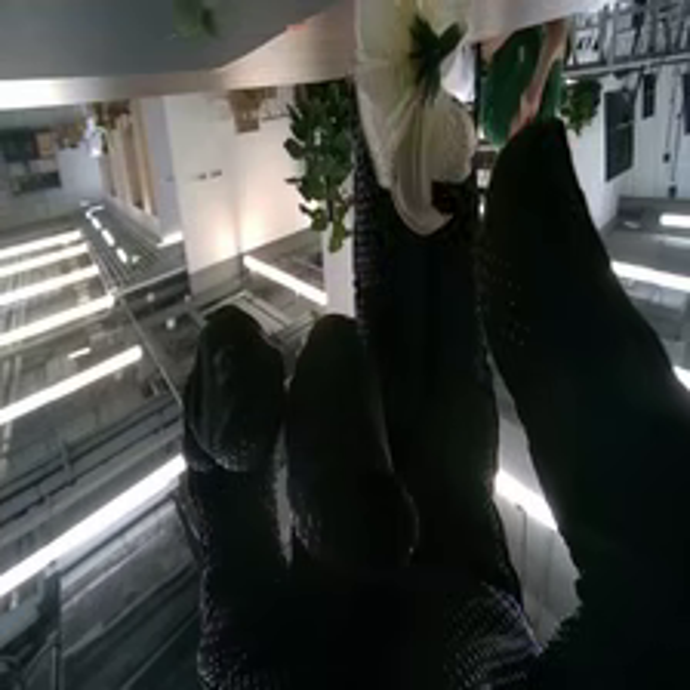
> Let me know the depth of the spot at pixel (167, 568).
[1] 2.75 m
[2] 1.83 m
[1]
> Report the depth value at the spot at pixel (161, 642).
[1] 1.33 m
[2] 2.44 m
[2]
> From this vantage point, how far off is the spot at pixel (152, 605)?
[1] 5.27 m
[2] 10.78 m
[3] 2.58 m
[3]
> Checking: how far is the spot at pixel (161, 642) from the spot at pixel (152, 605)?
[1] 0.22 m
[2] 0.13 m
[1]
